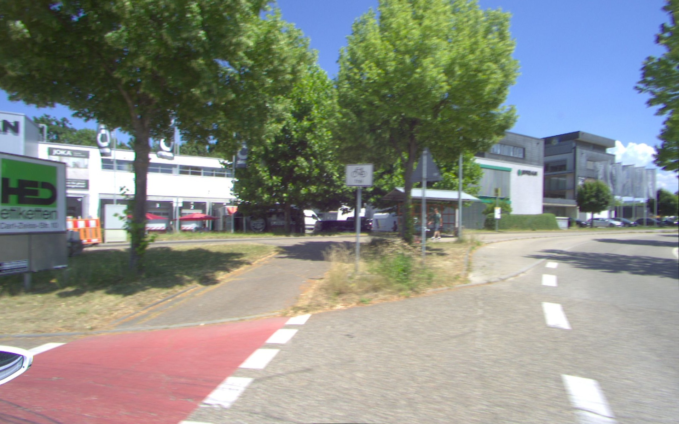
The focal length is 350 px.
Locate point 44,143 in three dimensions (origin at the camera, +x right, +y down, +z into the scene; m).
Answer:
(-30.44, -7.47, 35.80)

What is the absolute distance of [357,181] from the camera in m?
7.27

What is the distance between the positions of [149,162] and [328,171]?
38.8 ft

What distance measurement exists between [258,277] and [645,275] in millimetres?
10593

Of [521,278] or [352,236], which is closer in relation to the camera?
[521,278]

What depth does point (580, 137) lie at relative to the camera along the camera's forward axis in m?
78.0

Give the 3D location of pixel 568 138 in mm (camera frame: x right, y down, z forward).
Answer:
(52606, -17747, 79996)

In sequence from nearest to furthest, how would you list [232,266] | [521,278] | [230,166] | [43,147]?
[521,278] → [232,266] → [230,166] → [43,147]

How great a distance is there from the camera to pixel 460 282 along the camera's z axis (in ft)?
23.2

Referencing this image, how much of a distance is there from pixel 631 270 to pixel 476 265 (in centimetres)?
515

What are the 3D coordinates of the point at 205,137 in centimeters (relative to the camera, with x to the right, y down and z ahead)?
(-396, -229, 1023)

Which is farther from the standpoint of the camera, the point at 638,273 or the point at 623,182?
the point at 623,182

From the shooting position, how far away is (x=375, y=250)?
12.9m

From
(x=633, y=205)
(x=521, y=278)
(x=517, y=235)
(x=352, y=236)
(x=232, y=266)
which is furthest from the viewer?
(x=633, y=205)

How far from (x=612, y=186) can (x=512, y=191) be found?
16.4 m

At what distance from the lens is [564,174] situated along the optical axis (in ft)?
260

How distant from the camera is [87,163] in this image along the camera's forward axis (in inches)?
1477

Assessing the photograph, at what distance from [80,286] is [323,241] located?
10573 mm

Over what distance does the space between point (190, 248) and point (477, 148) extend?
36.1 ft

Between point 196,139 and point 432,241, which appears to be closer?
point 196,139

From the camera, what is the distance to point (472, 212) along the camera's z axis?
34015 mm

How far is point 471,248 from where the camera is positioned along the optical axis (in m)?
14.5

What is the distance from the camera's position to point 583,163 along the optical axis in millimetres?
78527
